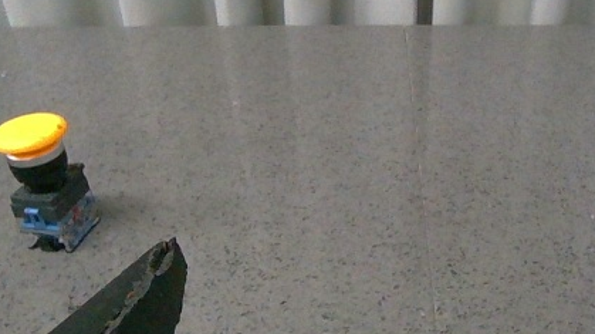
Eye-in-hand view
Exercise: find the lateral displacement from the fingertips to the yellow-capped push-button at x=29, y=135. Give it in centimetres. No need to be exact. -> 18 centimetres left
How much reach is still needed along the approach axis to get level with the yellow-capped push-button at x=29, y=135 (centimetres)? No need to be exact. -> 18 centimetres
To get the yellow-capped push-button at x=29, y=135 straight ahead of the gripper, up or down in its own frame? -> down
